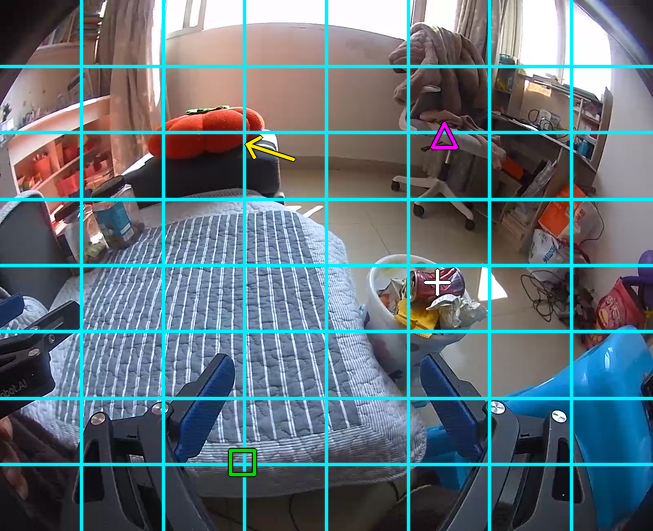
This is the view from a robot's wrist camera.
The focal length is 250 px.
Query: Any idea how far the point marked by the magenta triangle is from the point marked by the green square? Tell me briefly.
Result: Around 51.8 in.
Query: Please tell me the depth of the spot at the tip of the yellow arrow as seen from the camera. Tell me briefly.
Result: Maybe 25.7 in.
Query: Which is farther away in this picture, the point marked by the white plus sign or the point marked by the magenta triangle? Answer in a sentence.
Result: The point marked by the magenta triangle is the more distant one.
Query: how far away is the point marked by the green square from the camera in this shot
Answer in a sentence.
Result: The depth is 8.8 in.
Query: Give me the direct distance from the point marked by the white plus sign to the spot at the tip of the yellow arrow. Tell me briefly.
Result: Looks like 26.1 in.
